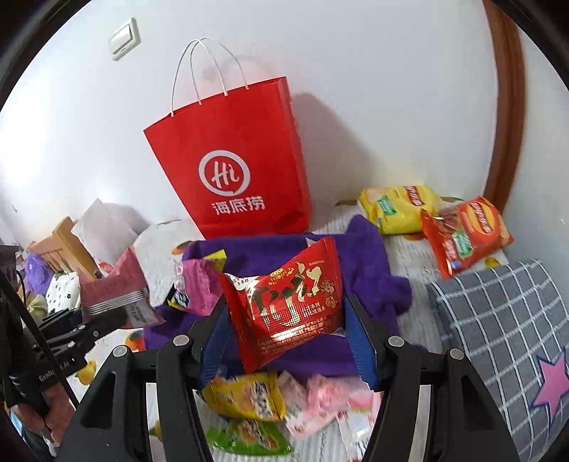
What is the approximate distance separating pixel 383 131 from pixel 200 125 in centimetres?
32.9

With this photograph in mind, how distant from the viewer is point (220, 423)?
0.606 ft

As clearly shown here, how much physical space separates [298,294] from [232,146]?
259mm

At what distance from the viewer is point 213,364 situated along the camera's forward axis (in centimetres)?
7.5

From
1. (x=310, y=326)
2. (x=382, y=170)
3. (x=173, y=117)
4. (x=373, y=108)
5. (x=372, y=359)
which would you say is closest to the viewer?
(x=372, y=359)

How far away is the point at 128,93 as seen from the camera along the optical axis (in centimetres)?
30.8

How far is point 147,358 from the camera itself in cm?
6.2

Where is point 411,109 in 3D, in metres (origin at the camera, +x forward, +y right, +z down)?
(0.315, 0.235, -0.256)

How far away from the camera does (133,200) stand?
52.7 centimetres

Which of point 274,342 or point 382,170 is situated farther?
point 382,170

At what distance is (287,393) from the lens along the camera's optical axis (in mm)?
193

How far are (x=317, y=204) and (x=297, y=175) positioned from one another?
164mm

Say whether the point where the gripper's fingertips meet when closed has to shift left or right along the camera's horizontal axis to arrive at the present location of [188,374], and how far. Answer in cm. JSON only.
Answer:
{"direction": "left", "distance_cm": 3.6}

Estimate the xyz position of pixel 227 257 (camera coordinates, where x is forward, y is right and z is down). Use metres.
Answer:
(0.383, -0.112, 0.028)

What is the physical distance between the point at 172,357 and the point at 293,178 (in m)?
0.299

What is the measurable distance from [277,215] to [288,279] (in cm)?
28.2

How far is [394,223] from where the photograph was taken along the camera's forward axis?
33.9 cm

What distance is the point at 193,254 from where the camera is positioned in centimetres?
38.0

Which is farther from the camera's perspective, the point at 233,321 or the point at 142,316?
the point at 142,316

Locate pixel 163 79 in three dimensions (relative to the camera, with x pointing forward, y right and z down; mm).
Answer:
(298, -258, -334)

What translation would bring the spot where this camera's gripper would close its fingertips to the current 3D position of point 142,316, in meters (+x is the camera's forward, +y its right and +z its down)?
(0.033, -0.138, 0.033)

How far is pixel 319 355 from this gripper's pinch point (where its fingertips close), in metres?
0.146

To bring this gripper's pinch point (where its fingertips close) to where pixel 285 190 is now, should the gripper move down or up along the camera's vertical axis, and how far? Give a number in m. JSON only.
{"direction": "up", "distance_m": 0.118}

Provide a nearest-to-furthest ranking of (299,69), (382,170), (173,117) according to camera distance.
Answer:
(173,117)
(299,69)
(382,170)

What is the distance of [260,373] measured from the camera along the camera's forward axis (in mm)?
200

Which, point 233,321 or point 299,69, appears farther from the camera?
point 299,69

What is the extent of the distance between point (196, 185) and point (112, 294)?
0.244 meters
